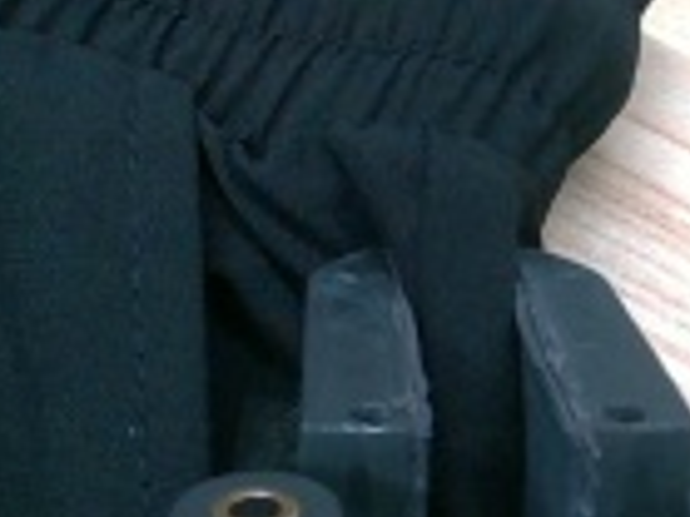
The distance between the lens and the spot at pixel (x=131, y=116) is 5 in.
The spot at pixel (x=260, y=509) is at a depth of 3 in.
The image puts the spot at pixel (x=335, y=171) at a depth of 5 in.
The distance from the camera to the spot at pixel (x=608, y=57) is 5 in.
